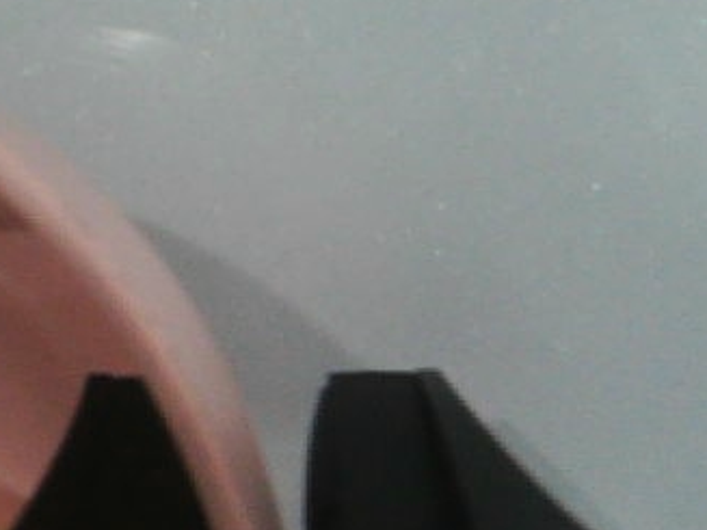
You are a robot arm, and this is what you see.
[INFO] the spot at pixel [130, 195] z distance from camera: 14.4 centimetres
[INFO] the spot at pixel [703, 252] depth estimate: 13.3 centimetres
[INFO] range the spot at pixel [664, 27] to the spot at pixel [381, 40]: 3.4 centimetres
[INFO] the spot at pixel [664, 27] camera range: 13.0 centimetres
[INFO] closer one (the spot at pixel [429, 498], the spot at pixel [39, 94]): the spot at pixel [429, 498]
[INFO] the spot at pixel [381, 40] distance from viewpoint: 13.6 centimetres
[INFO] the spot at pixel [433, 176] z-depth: 13.7 centimetres
